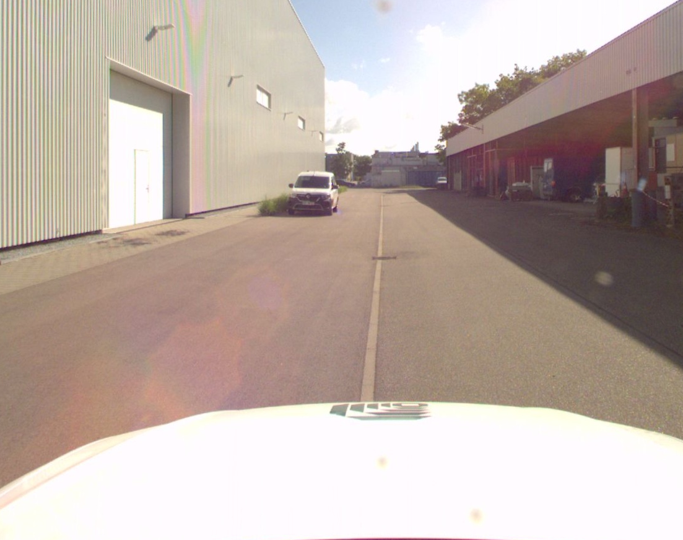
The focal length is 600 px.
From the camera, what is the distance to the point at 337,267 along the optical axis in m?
10.8

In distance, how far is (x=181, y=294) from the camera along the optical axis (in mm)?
8092

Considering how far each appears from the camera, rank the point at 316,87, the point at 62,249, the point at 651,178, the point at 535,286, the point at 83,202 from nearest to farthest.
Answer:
1. the point at 535,286
2. the point at 62,249
3. the point at 83,202
4. the point at 651,178
5. the point at 316,87

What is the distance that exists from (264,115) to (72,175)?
21.7 metres

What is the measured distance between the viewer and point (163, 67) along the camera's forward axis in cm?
1847

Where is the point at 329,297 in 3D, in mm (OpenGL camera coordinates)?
(-134, -329, -8075)

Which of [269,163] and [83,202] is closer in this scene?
[83,202]

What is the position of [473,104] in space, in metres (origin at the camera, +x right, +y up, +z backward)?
(17.18, 21.03, -74.37)

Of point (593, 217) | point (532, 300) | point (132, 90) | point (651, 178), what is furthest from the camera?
point (593, 217)

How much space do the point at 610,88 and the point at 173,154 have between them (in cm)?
1513

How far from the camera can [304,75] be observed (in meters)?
51.1

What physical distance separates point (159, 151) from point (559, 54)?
221 ft

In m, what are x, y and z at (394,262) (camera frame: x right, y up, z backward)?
(1.03, 0.16, -11.36)

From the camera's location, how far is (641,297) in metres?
7.11

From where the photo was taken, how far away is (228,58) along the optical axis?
85.5ft

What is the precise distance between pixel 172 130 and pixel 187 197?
242 cm

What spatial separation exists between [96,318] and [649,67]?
15310 mm

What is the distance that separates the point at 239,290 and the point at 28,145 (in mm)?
6308

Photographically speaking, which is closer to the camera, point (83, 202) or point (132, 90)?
point (83, 202)

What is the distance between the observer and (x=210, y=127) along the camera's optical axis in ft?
77.8

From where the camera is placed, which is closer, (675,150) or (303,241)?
(303,241)

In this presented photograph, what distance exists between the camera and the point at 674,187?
14.7 metres

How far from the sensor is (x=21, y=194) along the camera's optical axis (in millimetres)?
11777
